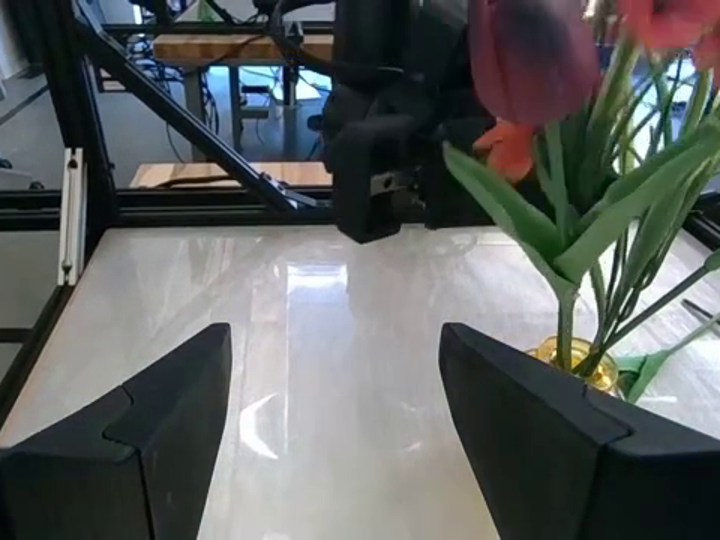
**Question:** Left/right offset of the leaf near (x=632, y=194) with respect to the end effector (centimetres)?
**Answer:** Right 11 cm

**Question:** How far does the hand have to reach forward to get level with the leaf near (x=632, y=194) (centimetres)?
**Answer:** 8 cm

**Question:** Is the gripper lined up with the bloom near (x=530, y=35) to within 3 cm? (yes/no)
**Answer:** No

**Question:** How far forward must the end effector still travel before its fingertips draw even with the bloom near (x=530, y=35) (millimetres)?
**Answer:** 51 mm

